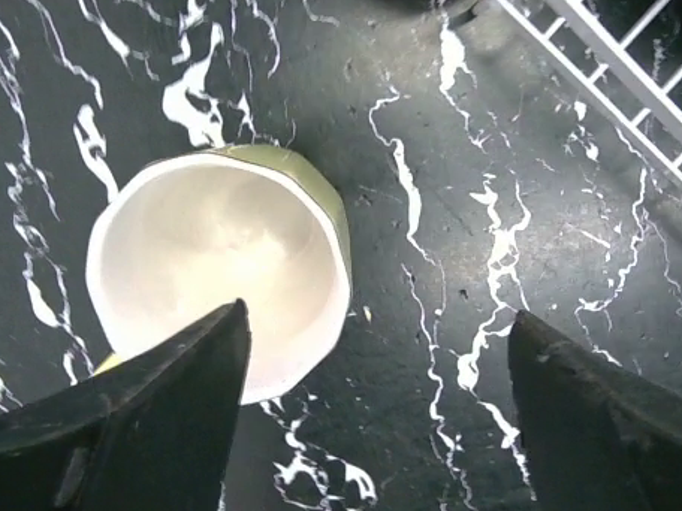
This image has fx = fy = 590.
Q1. How far must the arm move sideways so the gripper is aligned with the cream mug at (211, 227)? [cm]
A1. 8.1 left

Q2. How far is the cream mug at (211, 227) from me, looking through this camera? [cm]
A2. 28.0

